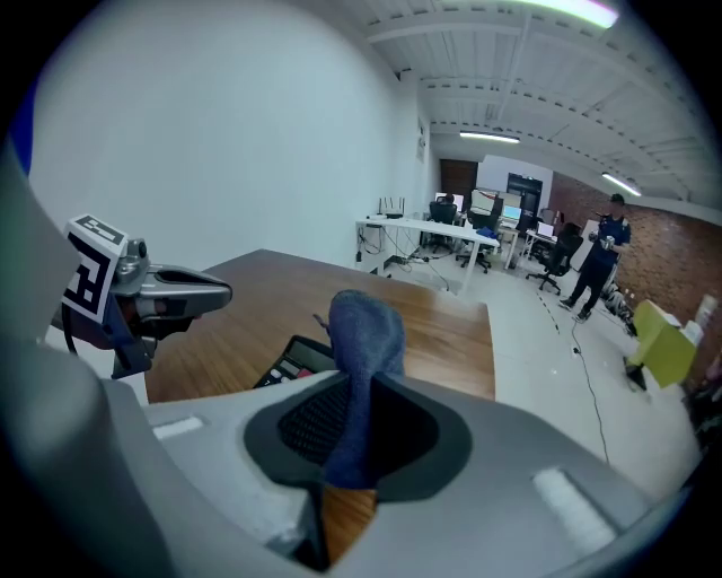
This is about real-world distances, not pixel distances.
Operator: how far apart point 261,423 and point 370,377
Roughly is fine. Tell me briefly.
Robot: Going straight from point 261,423 to point 370,377 covers 6 cm.
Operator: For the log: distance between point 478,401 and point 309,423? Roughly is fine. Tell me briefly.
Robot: Going straight from point 478,401 to point 309,423 covers 8 cm.
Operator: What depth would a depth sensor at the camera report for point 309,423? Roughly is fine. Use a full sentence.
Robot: In this image, the depth of point 309,423 is roughly 7 cm.
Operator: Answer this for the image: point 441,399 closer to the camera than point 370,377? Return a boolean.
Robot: True
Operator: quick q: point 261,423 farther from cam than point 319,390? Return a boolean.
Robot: False
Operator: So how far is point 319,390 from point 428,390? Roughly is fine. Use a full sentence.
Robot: Measured point to point, point 319,390 and point 428,390 are 5 cm apart.
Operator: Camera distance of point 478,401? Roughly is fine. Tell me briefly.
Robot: The camera sees point 478,401 at a depth of 6 cm.
